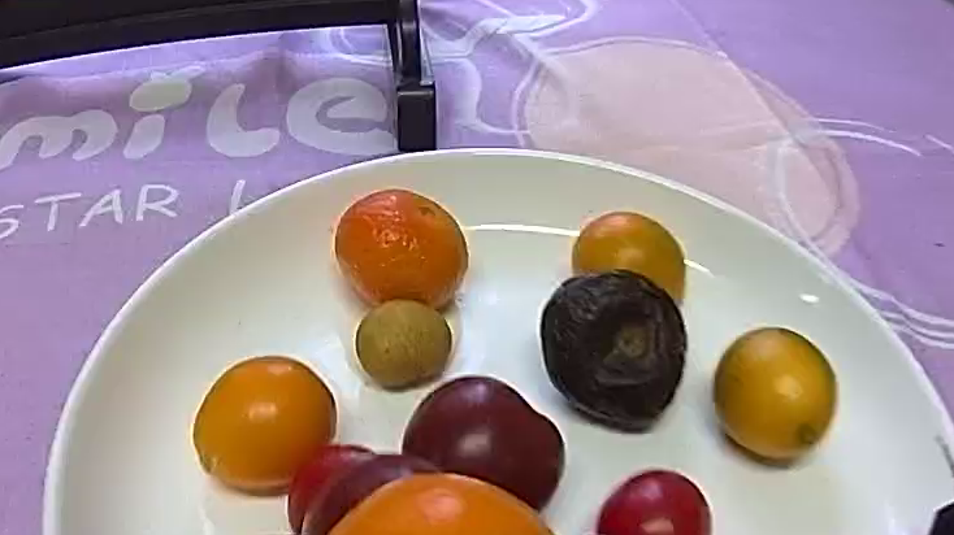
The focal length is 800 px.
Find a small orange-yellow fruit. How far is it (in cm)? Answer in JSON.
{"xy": [263, 420], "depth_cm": 20.0}
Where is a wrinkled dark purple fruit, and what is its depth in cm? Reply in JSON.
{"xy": [611, 351], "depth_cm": 22.4}
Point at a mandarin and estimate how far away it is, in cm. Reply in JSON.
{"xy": [402, 246], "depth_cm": 24.3}
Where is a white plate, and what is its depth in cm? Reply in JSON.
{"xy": [92, 446], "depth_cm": 19.8}
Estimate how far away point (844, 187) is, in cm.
31.7
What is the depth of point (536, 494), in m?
0.195
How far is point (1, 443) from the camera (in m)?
0.227
